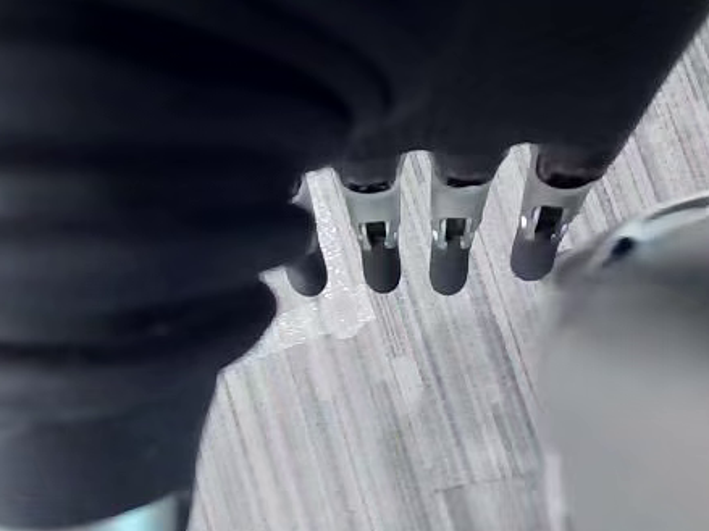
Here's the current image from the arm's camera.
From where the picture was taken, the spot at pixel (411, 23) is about 6.2 cm away.
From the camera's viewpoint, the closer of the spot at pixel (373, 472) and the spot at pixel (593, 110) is the spot at pixel (593, 110).
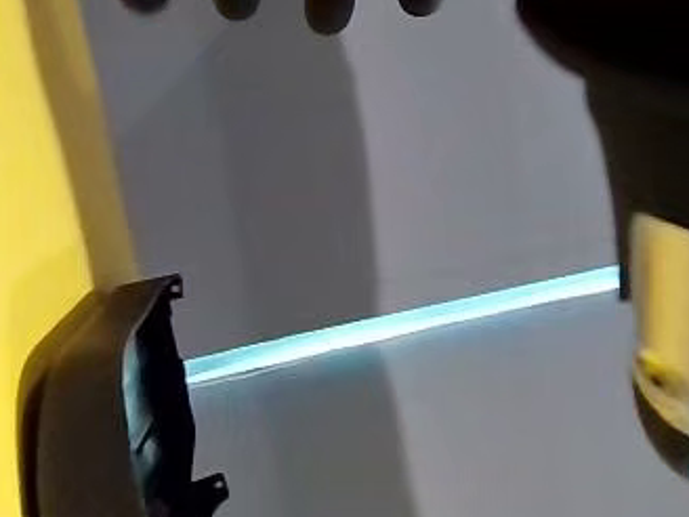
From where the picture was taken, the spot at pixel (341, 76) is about 87.5 cm away.
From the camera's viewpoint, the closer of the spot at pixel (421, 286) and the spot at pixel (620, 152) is the spot at pixel (620, 152).
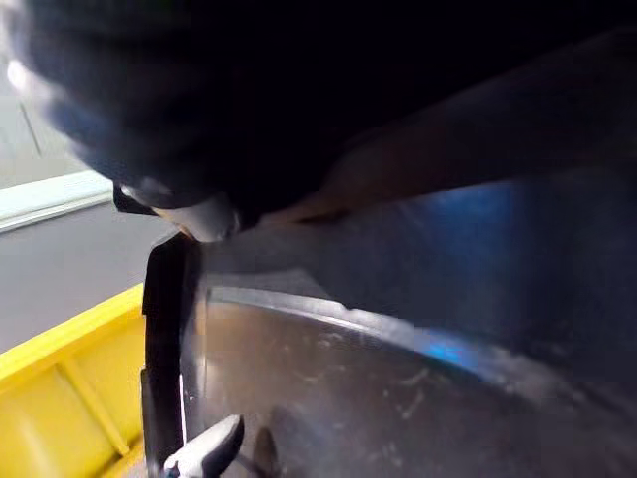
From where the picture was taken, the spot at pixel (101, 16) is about 6.4 cm away.
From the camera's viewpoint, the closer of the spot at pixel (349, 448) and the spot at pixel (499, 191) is the spot at pixel (499, 191).
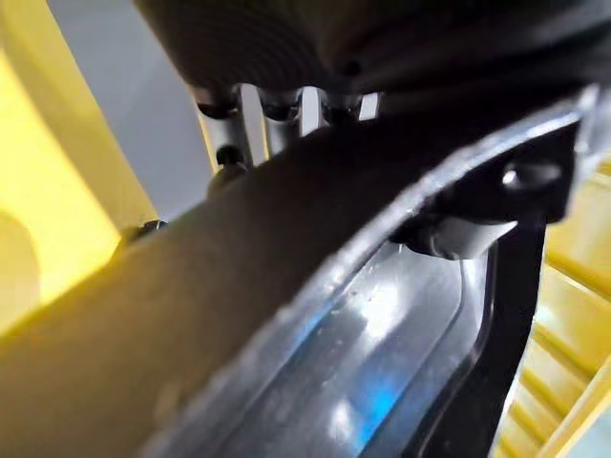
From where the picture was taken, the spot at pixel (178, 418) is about 3.5 cm away.
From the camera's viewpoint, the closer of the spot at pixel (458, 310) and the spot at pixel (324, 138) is the spot at pixel (324, 138).
